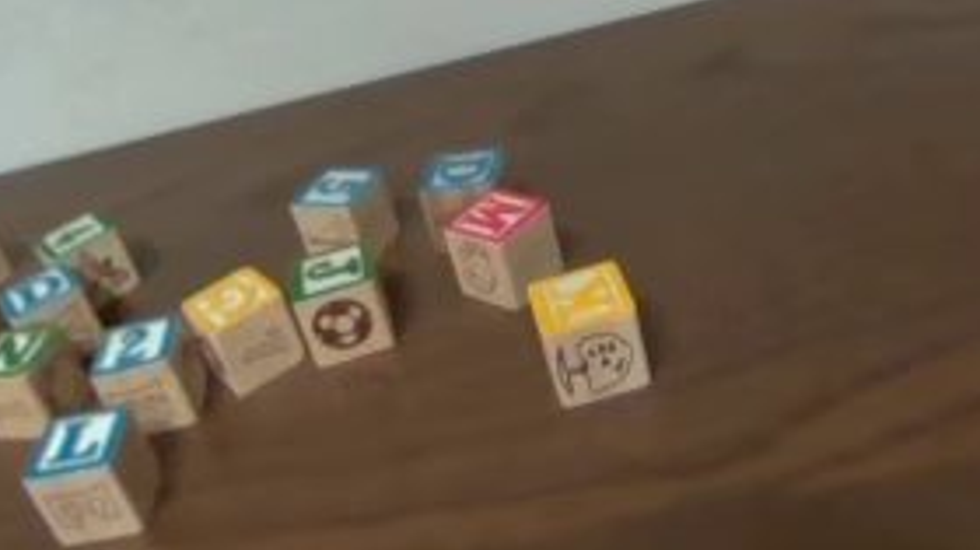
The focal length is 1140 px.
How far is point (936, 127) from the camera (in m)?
0.450
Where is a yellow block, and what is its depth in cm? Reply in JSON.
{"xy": [582, 299], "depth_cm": 36.0}
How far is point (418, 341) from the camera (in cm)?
41.7
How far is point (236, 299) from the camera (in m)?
0.413
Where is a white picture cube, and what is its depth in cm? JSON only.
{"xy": [92, 474], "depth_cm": 35.3}
